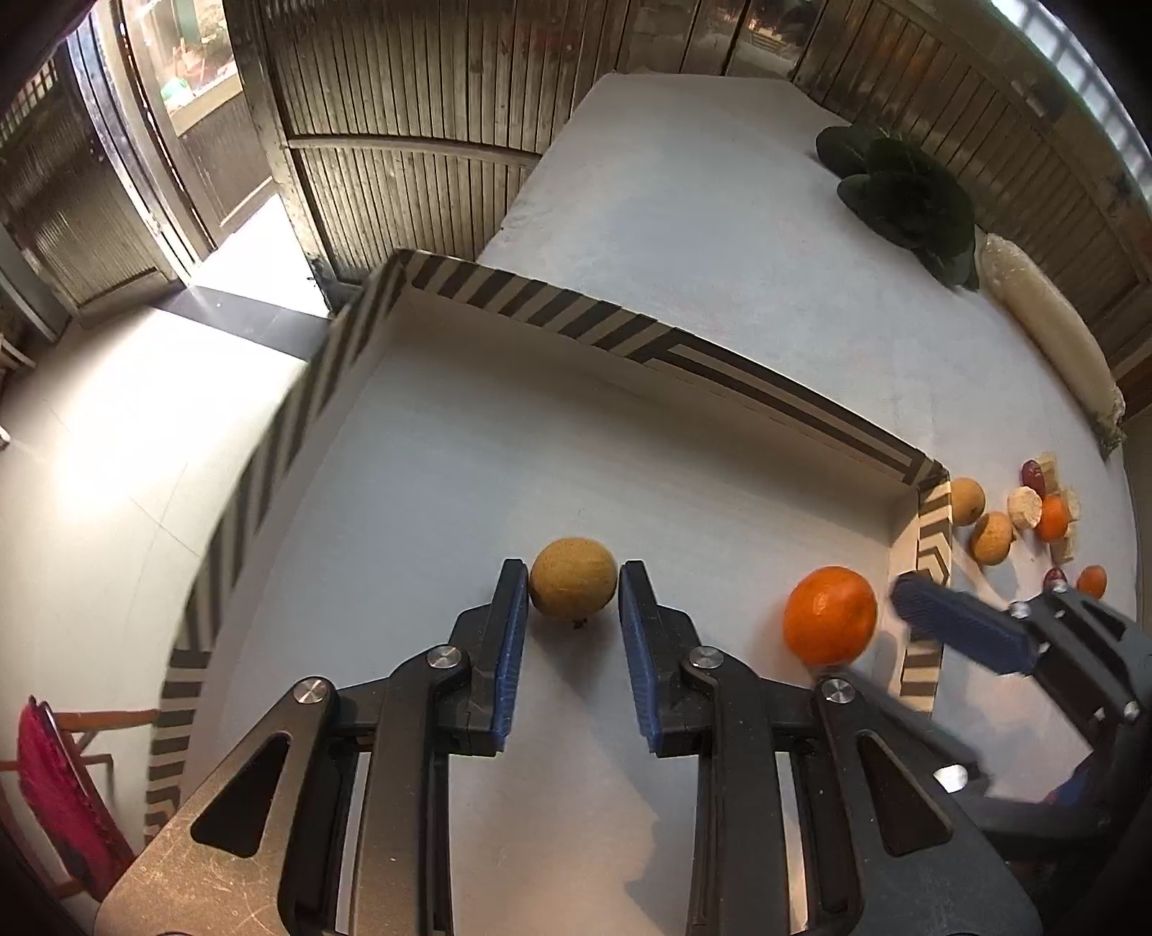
**Could you estimate how far the tan round fruit is from the camera? A rough figure will do.**
0.11 m

**From the camera, how far is the striped-rim tray? A rough figure will do.**
0.14 m

